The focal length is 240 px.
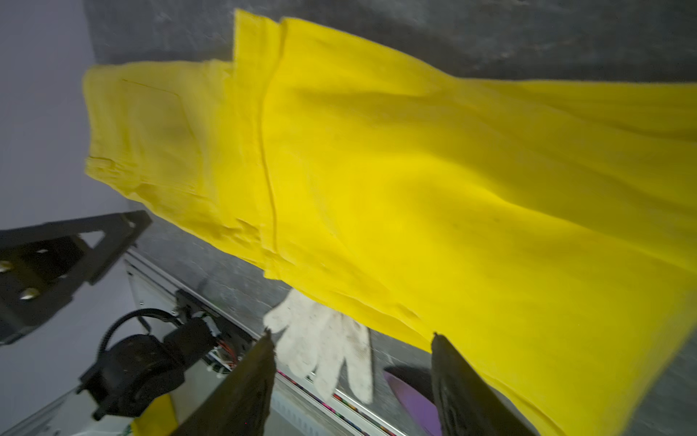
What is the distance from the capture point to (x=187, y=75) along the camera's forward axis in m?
0.247

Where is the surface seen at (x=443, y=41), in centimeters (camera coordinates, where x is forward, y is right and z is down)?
(15.8, 6.1, -10.4)

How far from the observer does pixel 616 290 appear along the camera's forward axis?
0.129 meters

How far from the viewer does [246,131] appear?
213 millimetres

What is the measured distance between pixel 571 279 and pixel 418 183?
0.098 m

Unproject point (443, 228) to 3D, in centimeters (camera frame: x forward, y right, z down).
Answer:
(15.5, 6.0, 0.9)

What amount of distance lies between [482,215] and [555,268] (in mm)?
47

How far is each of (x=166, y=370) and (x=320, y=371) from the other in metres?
0.218

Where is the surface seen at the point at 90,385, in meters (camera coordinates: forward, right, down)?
(0.298, -0.315, 0.196)

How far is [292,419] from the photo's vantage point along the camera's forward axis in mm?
363

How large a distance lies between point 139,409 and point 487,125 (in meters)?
0.490

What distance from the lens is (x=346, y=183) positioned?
0.174 meters

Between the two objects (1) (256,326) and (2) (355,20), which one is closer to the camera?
(2) (355,20)

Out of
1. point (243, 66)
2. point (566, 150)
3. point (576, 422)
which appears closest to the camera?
point (566, 150)

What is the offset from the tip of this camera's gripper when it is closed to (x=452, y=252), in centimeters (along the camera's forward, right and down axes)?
(6.1, 6.6, -2.8)

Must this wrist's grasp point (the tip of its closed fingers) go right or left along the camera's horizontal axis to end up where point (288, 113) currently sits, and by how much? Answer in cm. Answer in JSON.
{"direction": "left", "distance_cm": 4.5}

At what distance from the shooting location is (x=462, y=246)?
0.504 feet

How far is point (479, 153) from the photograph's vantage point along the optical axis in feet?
0.465

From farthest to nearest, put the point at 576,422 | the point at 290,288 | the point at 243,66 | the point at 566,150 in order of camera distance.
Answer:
the point at 290,288
the point at 243,66
the point at 576,422
the point at 566,150

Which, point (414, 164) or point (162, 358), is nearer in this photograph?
point (414, 164)

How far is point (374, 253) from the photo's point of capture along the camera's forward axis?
184 millimetres

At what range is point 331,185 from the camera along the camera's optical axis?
0.180 meters

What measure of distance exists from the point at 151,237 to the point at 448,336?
1.581ft

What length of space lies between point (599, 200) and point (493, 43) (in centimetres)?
10.2

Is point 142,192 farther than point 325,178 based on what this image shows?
Yes

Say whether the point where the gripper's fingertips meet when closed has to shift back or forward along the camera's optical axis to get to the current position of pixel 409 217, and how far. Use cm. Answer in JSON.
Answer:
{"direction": "forward", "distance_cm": 6.6}

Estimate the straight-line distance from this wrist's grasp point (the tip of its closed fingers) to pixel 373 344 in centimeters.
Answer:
17.7
